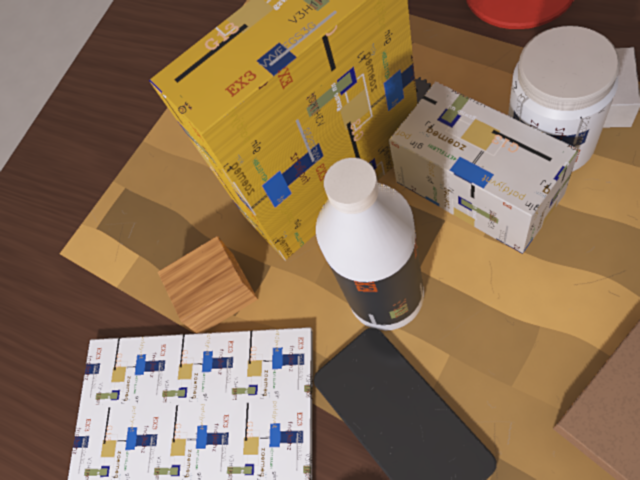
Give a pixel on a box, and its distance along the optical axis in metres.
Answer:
(481, 165), 0.478 metres

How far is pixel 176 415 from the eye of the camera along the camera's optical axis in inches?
20.14

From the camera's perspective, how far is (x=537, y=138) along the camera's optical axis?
1.568ft

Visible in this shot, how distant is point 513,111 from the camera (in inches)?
19.73

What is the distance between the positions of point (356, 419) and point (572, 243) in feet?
0.753

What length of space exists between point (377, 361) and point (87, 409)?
9.91 inches

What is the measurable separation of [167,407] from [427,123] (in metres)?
0.318

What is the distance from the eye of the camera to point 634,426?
1.408 ft

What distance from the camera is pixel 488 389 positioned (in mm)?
480

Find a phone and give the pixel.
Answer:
(400, 414)

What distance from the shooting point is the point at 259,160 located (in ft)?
1.420

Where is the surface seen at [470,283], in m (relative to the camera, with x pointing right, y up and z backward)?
(0.126, -0.036, -0.517)

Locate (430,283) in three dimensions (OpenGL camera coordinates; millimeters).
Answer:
(94, -37, -524)

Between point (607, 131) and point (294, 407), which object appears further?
point (607, 131)

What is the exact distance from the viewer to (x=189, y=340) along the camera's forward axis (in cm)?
53.7

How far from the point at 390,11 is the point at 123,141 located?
35.4 cm

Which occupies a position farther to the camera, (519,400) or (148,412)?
(148,412)

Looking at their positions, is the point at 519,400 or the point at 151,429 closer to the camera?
the point at 519,400

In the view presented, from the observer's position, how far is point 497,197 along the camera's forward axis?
465 millimetres
